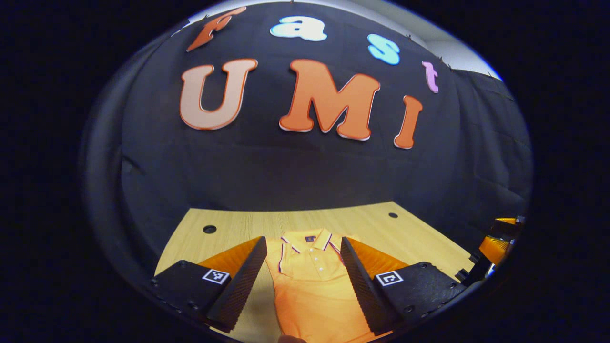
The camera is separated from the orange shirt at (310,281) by 275 millimetres.
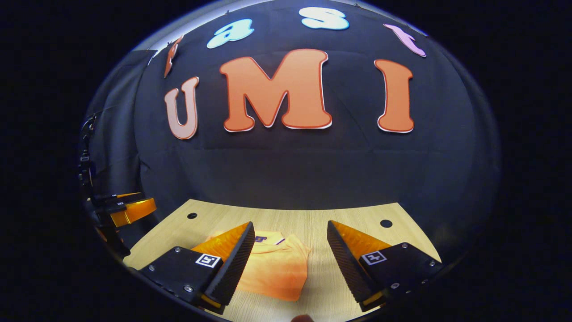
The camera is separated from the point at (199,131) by 476 millimetres.
